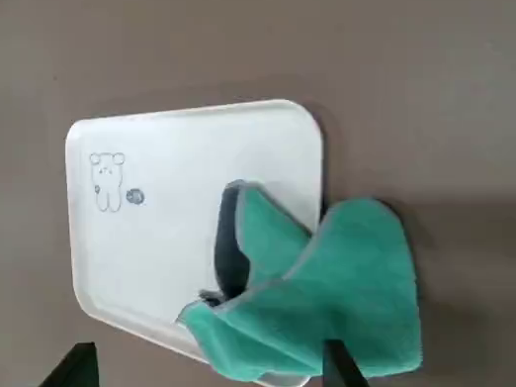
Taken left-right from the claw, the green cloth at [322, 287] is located 64 mm to the right.
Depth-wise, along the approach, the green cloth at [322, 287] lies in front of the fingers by 88 mm.
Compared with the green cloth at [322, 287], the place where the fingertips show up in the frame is lower.
